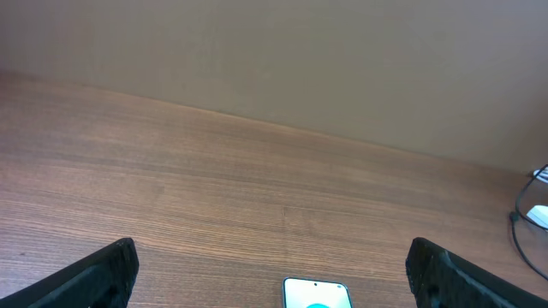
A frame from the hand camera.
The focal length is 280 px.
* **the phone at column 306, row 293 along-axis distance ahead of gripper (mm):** 113
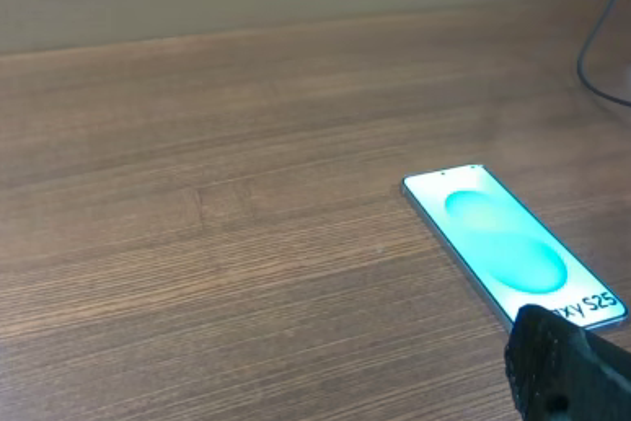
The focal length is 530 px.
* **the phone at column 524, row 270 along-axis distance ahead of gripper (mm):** 181
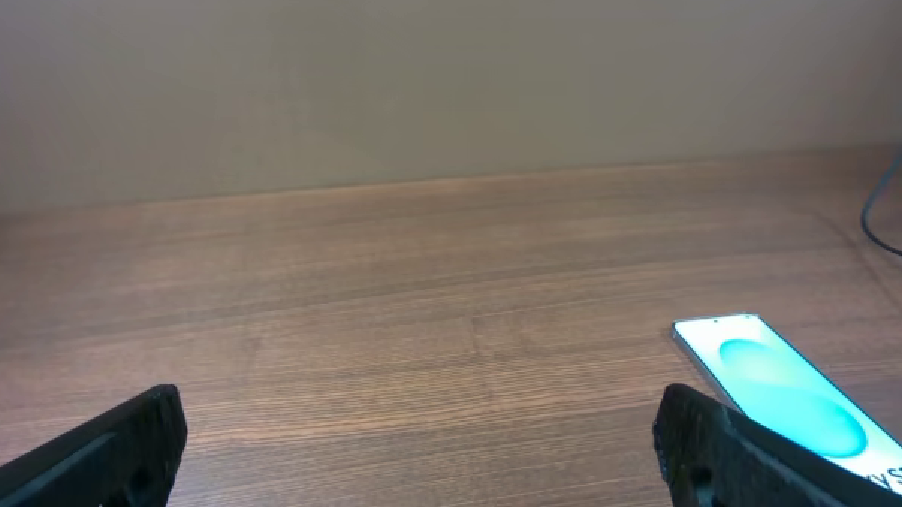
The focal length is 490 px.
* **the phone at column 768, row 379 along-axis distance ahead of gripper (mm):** 168
